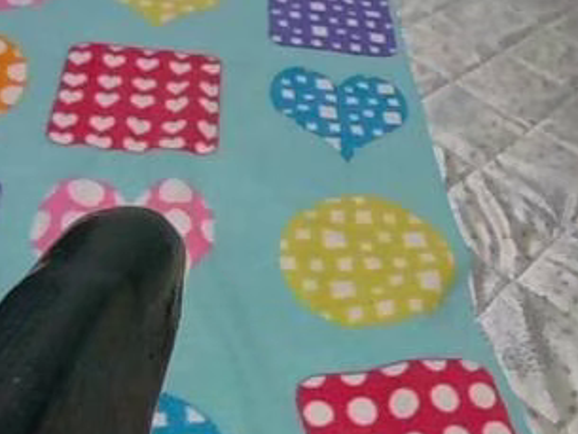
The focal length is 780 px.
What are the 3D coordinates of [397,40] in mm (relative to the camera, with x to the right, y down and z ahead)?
(114, -183, 799)

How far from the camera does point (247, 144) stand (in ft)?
2.116

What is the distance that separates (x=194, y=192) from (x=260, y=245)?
70mm

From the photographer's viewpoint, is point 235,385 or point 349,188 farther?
point 349,188

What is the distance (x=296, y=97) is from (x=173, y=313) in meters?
0.614

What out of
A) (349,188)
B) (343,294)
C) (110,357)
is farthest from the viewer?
(349,188)

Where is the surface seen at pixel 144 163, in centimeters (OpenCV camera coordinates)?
(-10.8, -4.0, 61.3)

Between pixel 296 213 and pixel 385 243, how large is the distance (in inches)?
2.83

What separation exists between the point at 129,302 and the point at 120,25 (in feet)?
2.260

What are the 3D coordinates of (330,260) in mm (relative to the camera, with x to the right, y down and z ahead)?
(32, 32, 568)

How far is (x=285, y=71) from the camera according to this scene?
72.8cm

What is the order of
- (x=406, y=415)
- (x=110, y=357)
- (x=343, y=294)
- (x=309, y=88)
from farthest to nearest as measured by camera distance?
(x=309, y=88), (x=343, y=294), (x=406, y=415), (x=110, y=357)

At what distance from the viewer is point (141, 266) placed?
0.088 meters

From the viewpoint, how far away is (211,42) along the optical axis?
73.9 centimetres

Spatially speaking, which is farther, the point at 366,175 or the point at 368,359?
the point at 366,175

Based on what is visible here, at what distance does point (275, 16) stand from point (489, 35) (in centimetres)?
24.2

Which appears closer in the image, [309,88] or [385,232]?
[385,232]

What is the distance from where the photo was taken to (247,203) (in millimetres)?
598

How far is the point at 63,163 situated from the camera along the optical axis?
600 millimetres

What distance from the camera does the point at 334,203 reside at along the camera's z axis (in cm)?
61.3

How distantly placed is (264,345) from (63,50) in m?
0.341

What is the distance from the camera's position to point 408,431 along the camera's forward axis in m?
0.474

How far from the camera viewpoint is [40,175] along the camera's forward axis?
58.9 centimetres
